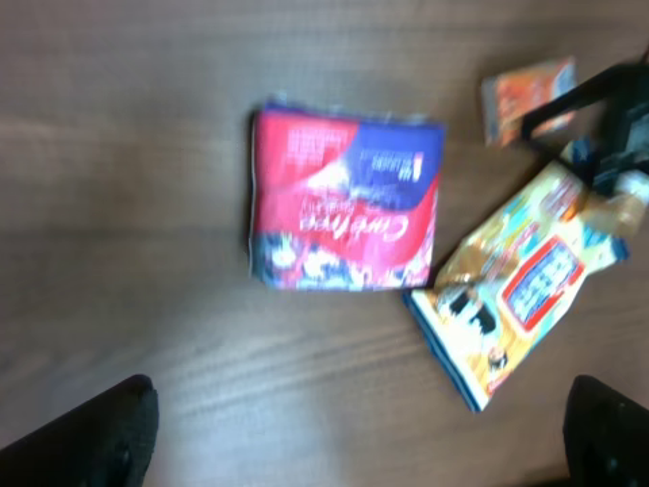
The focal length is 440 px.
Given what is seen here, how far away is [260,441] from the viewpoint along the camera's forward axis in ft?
1.244

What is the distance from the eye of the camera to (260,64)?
0.317m

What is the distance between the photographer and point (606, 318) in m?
0.448

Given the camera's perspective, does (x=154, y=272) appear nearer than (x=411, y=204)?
No

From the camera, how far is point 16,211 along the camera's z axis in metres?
0.301

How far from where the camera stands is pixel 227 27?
30.8cm

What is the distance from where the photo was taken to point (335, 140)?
0.284 m

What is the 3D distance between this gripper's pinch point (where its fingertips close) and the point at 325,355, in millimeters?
289

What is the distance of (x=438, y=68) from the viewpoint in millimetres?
349

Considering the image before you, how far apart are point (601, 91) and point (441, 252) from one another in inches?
7.58

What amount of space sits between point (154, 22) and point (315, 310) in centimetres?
23.8

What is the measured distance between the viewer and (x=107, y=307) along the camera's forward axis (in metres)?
0.327

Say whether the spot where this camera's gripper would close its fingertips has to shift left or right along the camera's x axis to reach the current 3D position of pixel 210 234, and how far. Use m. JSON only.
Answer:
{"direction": "left", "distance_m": 0.090}

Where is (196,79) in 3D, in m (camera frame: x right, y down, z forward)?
(-0.088, -0.114, 0.310)

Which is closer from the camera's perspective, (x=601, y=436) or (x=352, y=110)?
(x=601, y=436)

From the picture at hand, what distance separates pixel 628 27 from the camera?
0.383m

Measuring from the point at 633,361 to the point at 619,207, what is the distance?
0.231 m

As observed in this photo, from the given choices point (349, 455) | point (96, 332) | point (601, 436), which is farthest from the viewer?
point (349, 455)

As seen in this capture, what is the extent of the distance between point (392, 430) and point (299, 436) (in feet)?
0.294

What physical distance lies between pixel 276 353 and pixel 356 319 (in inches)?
2.85

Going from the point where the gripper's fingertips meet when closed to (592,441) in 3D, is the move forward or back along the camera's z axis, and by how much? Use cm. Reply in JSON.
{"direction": "back", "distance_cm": 2.2}

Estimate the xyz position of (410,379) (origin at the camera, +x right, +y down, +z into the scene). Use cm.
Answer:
(8.0, 12.6, 40.3)

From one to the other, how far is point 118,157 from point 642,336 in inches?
21.57

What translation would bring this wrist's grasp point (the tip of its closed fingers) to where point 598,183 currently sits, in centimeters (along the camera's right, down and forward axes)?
(14.0, -6.6, 12.9)

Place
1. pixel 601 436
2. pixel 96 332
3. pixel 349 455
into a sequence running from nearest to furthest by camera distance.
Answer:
pixel 601 436
pixel 96 332
pixel 349 455

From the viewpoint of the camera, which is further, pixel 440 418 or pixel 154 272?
pixel 440 418

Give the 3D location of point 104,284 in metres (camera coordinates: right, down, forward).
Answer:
(-0.156, 0.030, 0.323)
